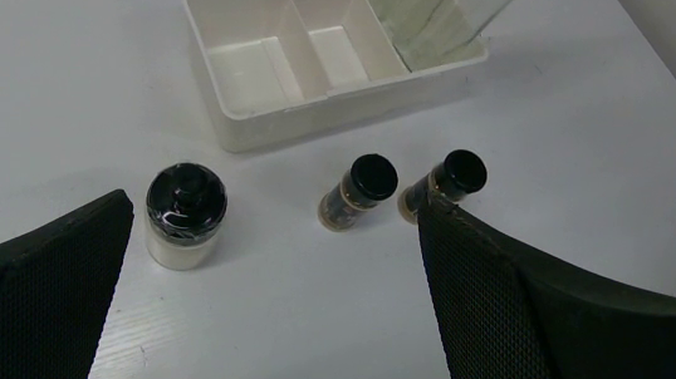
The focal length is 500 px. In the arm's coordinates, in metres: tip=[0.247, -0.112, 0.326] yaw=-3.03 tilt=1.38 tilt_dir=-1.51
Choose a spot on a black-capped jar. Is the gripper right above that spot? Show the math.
Black-capped jar: at (368, 183)
Where the gripper would land: (194, 331)
Gap right in the picture ≈ 0.121 m
Gap up in the picture ≈ 0.105 m
Picture right, in the arm's axes = (cos(yaw), sin(yaw)) = (cos(-3.03), sin(-3.03)) = (-0.994, -0.111)
Picture up, in the arm's axes = (-sin(yaw), cos(yaw)) = (0.111, -0.994)
Move = gap right · picture right + gap up · picture up = 0.121 · (-0.994, -0.111) + 0.105 · (0.111, -0.994) = (-0.109, -0.118) m
Goal = tip + move = (0.247, -0.112) + (-0.109, -0.118) = (0.138, -0.230) m
Length of the move = √((-0.109)² + (-0.118)²) = 0.161 m
Lined up (within 0.02 m)? 0.161 ≥ 0.02, so no
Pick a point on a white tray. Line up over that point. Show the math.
White tray: at (295, 58)
Where the gripper would land: (194, 331)
Gap right in the picture ≈ 0.080 m
Gap up in the picture ≈ 0.280 m
Picture right, in the arm's axes = (cos(yaw), sin(yaw)) = (cos(-3.03), sin(-3.03)) = (-0.994, -0.111)
Picture up, in the arm's axes = (-sin(yaw), cos(yaw)) = (0.111, -0.994)
Move = gap right · picture right + gap up · picture up = 0.080 · (-0.994, -0.111) + 0.280 · (0.111, -0.994) = (-0.048, -0.287) m
Goal = tip + move = (0.247, -0.112) + (-0.048, -0.287) = (0.199, -0.399) m
Length of the move = √((-0.048)² + (-0.287)²) = 0.291 m
Lined up already (within 0.02 m)? 0.291 ≥ 0.02, so no
